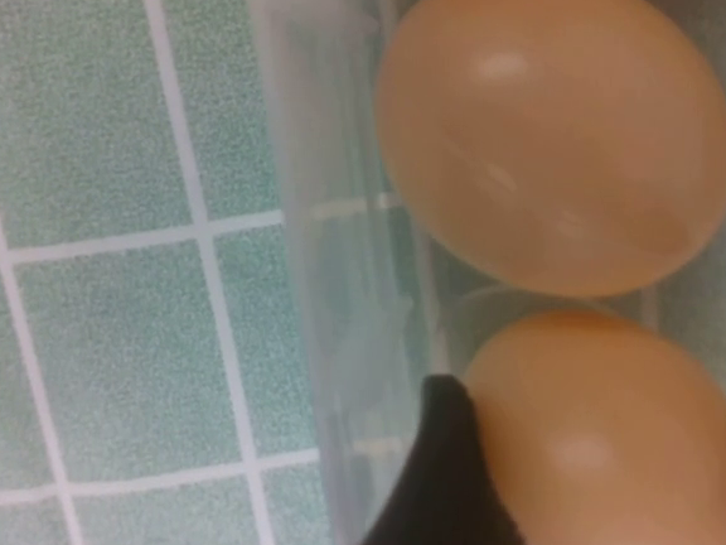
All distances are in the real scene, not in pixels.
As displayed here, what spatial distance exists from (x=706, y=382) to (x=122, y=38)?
0.366 feet

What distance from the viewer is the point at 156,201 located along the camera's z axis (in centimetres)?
14.1

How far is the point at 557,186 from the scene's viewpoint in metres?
0.10

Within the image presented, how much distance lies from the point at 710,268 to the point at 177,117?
3.91 inches

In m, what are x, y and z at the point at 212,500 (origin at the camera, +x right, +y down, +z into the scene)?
(-0.030, 0.046, 0.154)

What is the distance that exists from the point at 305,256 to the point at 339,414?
0.03m

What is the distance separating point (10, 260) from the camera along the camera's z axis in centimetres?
14.4

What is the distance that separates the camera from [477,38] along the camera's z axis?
0.10 metres

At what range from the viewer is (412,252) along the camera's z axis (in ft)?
0.46

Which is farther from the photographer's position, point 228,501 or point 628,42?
point 228,501

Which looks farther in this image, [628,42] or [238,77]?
[238,77]

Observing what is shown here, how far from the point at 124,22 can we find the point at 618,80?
8.4 centimetres

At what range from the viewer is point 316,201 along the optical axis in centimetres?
14.0

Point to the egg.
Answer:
(606, 443)

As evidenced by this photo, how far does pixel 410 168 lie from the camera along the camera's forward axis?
11.4 cm

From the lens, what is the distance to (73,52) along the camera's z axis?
0.14 metres

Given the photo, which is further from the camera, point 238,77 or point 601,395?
point 238,77

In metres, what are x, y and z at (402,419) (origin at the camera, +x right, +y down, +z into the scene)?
(0.008, 0.029, 0.149)
